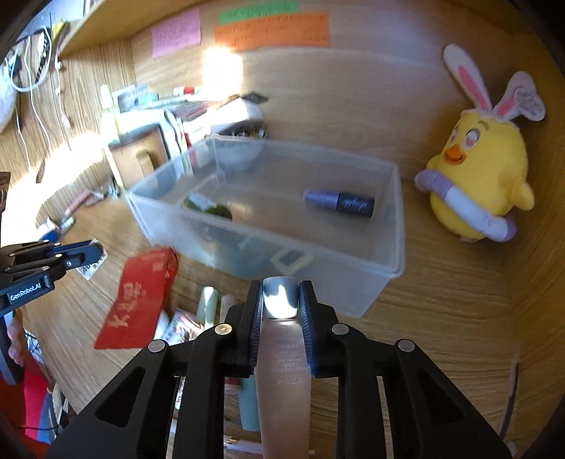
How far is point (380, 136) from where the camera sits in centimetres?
30.7

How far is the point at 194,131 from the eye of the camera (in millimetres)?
321

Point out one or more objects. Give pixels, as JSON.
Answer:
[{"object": "pinkish tube", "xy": [284, 367]}, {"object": "clear bin", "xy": [374, 282]}]

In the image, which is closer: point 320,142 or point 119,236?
point 119,236

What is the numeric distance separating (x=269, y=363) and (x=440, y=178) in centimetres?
24.9

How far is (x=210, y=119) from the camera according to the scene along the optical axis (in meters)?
0.312

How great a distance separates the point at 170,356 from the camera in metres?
0.065

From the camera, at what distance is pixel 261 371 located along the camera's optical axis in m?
0.093

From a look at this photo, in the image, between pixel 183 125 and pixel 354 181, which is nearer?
pixel 354 181

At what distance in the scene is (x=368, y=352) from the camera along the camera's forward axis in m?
0.063

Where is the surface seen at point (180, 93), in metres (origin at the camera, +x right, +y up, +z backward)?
(-0.204, 0.292, -0.350)

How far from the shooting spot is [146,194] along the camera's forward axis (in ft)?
0.689

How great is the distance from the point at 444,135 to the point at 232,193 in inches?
14.01

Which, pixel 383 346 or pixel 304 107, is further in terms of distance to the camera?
pixel 304 107

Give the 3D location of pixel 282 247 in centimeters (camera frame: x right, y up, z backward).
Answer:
(0.2, -0.8, -14.0)

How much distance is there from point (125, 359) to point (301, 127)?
0.408m

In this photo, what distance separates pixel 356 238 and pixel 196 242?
0.167 meters

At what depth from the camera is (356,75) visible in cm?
25.4
